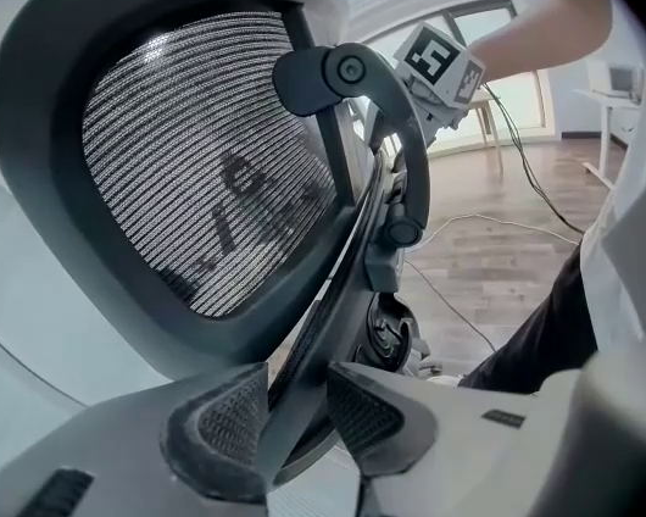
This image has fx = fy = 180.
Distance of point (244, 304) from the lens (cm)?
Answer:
It's 10.6 cm away.
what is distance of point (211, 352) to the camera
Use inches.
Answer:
Estimated at 3.5 in.
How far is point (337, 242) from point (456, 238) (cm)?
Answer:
approx 159.9 cm
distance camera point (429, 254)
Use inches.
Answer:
Somewhere near 53.9 in.
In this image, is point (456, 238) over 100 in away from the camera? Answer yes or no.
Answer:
no
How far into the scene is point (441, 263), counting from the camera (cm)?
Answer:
Its depth is about 125.9 cm.
